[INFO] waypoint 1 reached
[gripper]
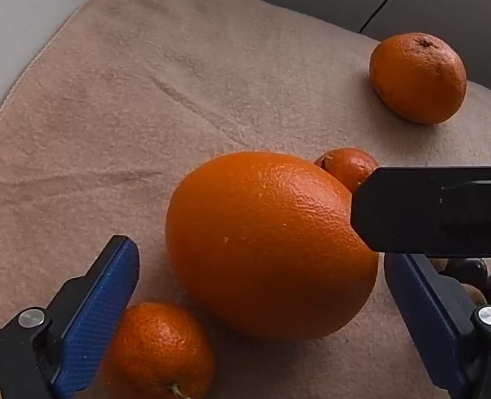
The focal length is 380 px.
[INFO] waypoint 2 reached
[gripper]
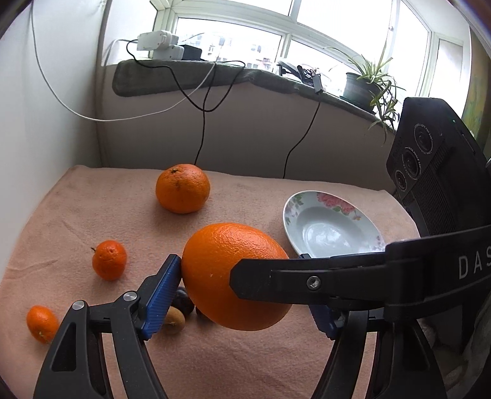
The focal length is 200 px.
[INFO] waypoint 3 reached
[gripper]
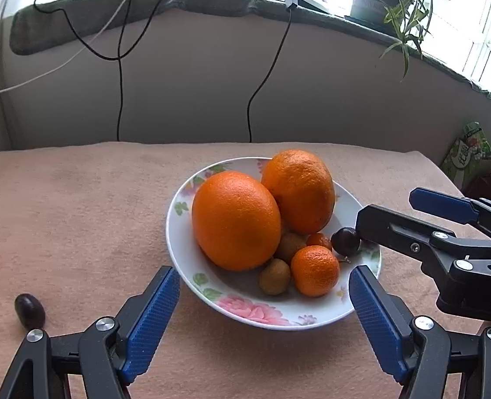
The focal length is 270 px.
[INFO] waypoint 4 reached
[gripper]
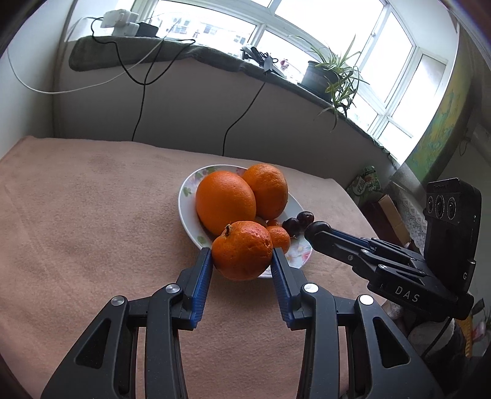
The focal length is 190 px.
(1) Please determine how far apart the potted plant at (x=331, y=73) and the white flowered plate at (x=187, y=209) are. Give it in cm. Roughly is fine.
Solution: 55 cm
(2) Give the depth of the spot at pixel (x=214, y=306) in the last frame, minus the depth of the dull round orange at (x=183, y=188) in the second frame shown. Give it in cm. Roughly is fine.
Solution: -7 cm
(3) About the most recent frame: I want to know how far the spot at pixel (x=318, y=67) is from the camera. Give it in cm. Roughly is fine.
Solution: 46 cm
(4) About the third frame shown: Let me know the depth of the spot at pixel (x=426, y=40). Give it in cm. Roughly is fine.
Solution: 115 cm
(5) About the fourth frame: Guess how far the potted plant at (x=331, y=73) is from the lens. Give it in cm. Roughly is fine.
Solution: 41 cm
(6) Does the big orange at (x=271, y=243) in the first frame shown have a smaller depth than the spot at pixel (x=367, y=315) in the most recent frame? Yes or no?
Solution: No
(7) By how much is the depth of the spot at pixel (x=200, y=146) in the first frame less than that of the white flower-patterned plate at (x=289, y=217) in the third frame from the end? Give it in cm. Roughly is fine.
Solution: 6 cm
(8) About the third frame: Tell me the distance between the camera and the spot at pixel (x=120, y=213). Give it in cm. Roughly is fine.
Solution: 24 cm
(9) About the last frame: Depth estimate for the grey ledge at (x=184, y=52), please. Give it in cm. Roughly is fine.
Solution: 29 cm
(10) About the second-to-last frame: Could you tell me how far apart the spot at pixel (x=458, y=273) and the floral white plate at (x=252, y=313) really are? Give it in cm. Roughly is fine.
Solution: 12 cm
